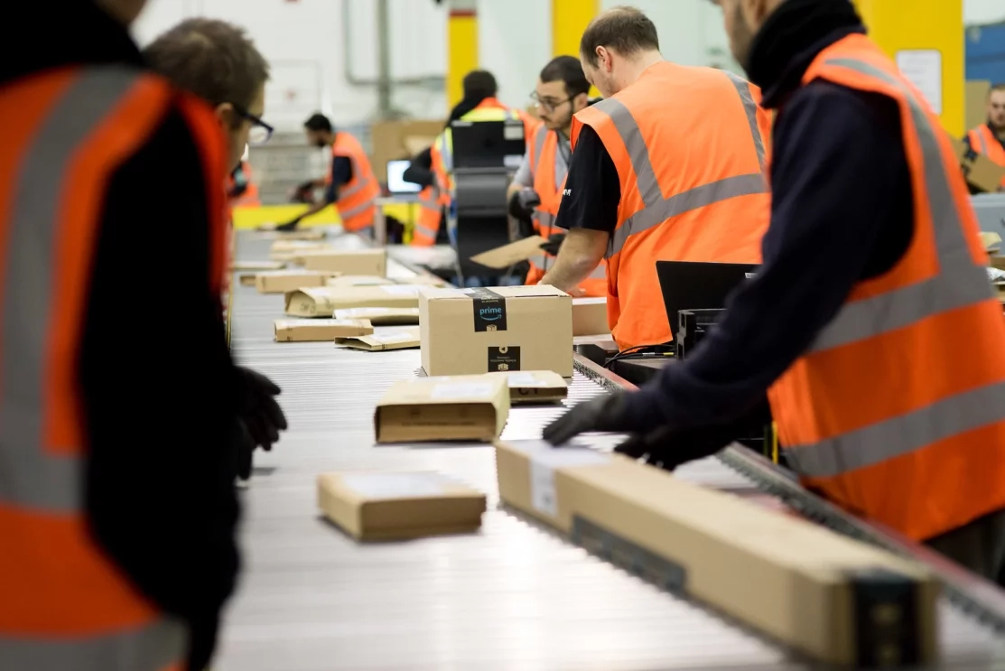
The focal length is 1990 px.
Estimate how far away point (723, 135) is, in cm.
552.7
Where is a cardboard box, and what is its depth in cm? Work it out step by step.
Pixel: (398, 503)
Opposite edges: (318, 499), (485, 509)
Size in the image = sqrt((485 - 318)^2 + (509 - 499)^2) = 167 px
Physical size: about 28.2 cm
Distance from the camera = focal length * physical size / size in the image = 1990 * 28.2 / 167 = 336.0 cm
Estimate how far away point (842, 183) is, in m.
3.08
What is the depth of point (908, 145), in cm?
315.6
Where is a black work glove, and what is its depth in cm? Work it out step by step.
Pixel: (590, 419)
Opposite edges: (542, 435), (628, 405)
Size in the image = sqrt((628 - 542)^2 + (435 - 405)^2) = 91 px
Physical size: about 15.3 cm
Distance from the camera = focal length * physical size / size in the image = 1990 * 15.3 / 91 = 334.6 cm
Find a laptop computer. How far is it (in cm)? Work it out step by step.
Pixel: (697, 285)
Opposite edges: (664, 295), (757, 266)
Size in the image = sqrt((757 - 664)^2 + (295 - 266)^2) = 97 px
Physical size: about 23.8 cm
Distance from the camera = focal length * physical size / size in the image = 1990 * 23.8 / 97 = 488.3 cm
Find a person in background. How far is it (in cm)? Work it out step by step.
Pixel: (240, 123)
Opposite edges: (208, 23), (248, 476)
Size in the image = sqrt((248 - 208)^2 + (476 - 23)^2) = 455 px
Physical size: about 72.7 cm
Distance from the camera = focal length * physical size / size in the image = 1990 * 72.7 / 455 = 318.0 cm
